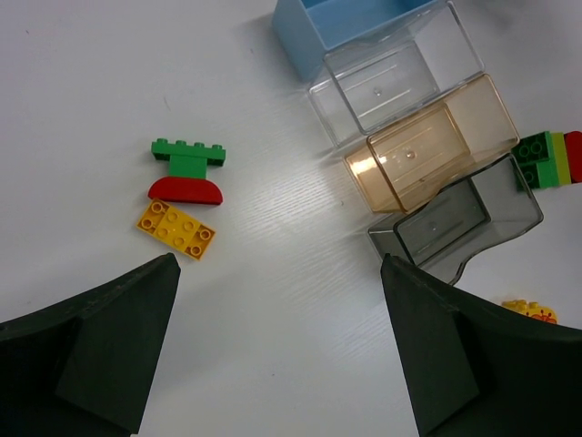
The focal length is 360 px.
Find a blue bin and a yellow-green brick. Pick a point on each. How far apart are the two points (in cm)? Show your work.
Blue bin: pixel (312, 27), depth ≈ 30.8 cm
Yellow-green brick: pixel (558, 145), depth ≈ 42.1 cm
Gap across the image ≈ 31.0 cm
Depth gap = 42.1 - 30.8 = 11.3 cm
Straight-line distance = sqrt(gap across the image^2 + depth gap^2) = sqrt(31.0^2 + 11.3^2) = 33.0 cm
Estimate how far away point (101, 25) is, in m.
0.331
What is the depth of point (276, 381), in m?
0.351
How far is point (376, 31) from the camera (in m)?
0.329
